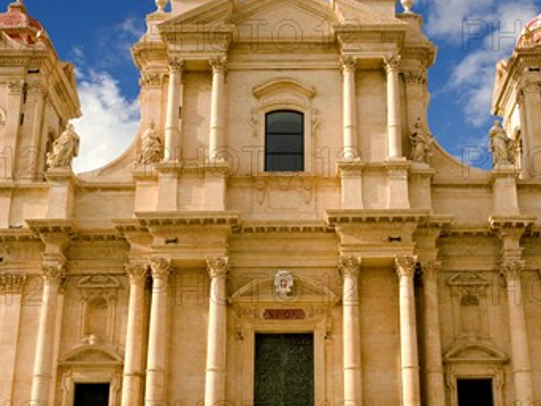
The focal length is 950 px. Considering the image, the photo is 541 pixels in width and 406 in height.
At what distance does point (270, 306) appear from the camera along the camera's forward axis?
2691 centimetres

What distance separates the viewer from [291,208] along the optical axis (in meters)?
27.7

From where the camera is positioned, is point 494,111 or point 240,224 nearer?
point 240,224

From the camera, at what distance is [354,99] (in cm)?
2888

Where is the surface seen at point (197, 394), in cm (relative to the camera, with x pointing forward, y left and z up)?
(2620, 201, -528)

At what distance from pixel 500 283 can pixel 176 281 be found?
9378mm

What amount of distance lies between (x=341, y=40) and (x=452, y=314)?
9043 mm

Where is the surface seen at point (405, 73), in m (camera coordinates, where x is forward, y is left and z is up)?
(30.19, -4.32, 4.14)

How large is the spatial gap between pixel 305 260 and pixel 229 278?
7.34 feet

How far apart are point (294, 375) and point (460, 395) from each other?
15.6 feet

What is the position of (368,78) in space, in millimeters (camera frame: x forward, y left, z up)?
(29507, -3077, 3894)

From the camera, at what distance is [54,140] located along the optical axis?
3281 centimetres

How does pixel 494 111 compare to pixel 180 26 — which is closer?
pixel 180 26

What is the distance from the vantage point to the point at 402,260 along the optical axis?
2629cm

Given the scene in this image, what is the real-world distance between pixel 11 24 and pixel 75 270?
967cm

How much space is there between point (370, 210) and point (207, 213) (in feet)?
15.0

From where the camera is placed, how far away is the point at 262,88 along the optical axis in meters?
29.5

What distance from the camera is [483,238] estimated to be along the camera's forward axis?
27.7 meters

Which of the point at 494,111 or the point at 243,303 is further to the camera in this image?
the point at 494,111

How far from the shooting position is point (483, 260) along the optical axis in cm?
2766

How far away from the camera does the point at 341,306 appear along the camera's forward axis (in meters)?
26.7
